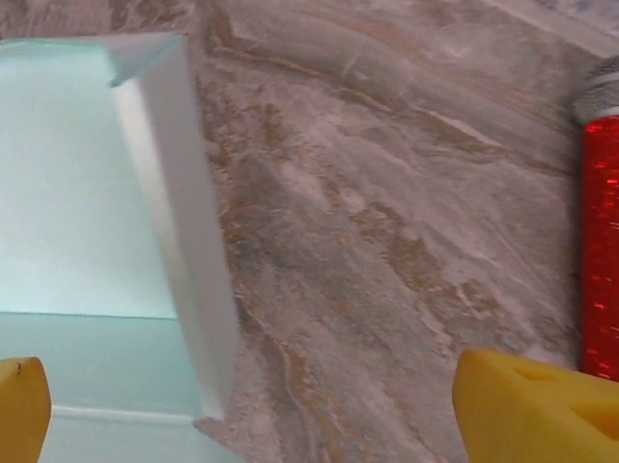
To push the red glitter microphone at (617, 102) off the nearer of the photo's left and right edges, which side of it do I poke, left or right?
A) right
B) left
-> B
Because of the red glitter microphone at (617, 102), which side of the frame is the risky lane, left or right?
A) right
B) left
-> A
